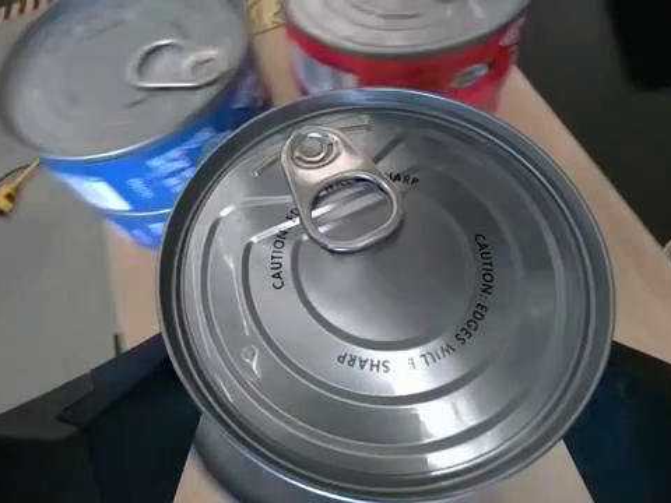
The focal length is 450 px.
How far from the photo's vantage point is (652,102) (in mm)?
360

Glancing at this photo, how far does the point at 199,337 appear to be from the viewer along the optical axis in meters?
0.079

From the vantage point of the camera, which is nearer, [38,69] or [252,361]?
[252,361]

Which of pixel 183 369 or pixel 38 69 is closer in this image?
pixel 183 369

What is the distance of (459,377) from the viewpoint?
75 millimetres

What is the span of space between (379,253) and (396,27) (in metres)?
0.087

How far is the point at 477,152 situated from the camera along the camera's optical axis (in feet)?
0.278

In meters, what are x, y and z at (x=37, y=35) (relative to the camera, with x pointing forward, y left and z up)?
(0.150, 0.100, 0.072)

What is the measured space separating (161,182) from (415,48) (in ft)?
0.285

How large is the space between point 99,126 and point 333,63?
73 millimetres

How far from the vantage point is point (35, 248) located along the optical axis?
4.520 ft

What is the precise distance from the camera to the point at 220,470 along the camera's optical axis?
145 mm

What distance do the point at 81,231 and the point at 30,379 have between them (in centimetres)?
45.0

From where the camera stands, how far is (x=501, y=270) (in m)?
0.080

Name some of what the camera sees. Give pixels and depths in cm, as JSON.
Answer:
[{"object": "blue-labelled tin", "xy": [122, 98], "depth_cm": 13.5}, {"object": "silver-lidded tin", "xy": [386, 281], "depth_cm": 7.9}]

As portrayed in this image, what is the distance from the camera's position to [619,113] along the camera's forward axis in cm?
35.8

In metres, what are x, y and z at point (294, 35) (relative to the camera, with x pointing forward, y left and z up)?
(0.148, 0.014, 0.071)

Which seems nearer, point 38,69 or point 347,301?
point 347,301
